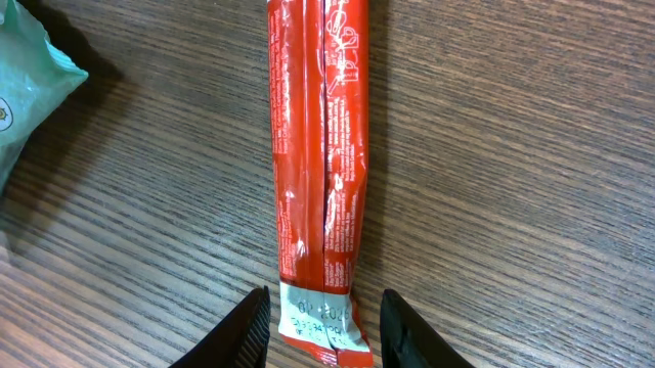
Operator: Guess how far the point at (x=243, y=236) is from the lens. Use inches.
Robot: 4.7 inches
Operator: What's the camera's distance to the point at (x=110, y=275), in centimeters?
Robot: 14.5 centimeters
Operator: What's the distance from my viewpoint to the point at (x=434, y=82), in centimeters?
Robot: 9.2 centimeters
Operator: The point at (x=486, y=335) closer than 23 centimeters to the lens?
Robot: yes
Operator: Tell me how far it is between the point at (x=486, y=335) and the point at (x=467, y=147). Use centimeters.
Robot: 5.9 centimeters
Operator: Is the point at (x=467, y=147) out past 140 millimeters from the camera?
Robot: no
